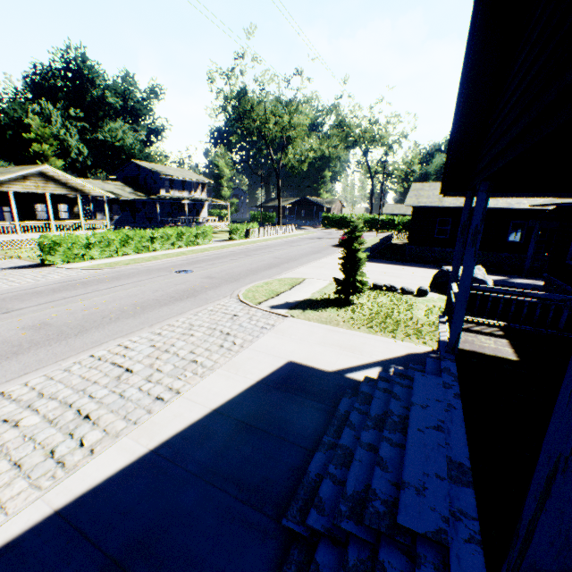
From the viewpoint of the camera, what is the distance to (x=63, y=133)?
4694cm

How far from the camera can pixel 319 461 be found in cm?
427

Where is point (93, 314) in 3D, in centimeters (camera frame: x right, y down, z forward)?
(-694, 101, 1030)

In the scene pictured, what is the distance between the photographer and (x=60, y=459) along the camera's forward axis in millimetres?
4477

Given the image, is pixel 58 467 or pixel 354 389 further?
pixel 354 389

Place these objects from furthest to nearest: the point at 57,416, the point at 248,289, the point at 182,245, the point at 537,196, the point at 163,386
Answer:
the point at 182,245
the point at 248,289
the point at 537,196
the point at 163,386
the point at 57,416

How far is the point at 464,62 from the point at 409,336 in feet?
24.0

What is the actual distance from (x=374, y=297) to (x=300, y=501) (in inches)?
422

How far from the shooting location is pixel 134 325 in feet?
30.9

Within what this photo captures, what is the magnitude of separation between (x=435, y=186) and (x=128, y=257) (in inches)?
1071

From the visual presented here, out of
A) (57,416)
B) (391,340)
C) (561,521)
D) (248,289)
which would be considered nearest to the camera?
(561,521)

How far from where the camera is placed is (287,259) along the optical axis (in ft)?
73.9

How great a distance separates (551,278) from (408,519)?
16308mm

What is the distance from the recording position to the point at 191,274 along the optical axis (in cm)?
1662

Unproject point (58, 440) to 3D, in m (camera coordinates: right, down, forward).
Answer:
(-3.83, 2.60, 4.82)

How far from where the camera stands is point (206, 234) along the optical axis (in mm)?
29047

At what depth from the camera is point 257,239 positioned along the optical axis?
3553cm

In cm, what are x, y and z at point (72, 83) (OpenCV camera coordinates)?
(-3817, -3625, 5122)

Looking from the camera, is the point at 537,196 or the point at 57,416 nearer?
the point at 57,416

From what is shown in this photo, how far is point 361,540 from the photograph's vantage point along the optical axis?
3004 mm

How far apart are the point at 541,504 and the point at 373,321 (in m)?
9.42

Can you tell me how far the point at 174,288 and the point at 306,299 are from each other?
641 centimetres

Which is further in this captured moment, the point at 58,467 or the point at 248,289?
the point at 248,289
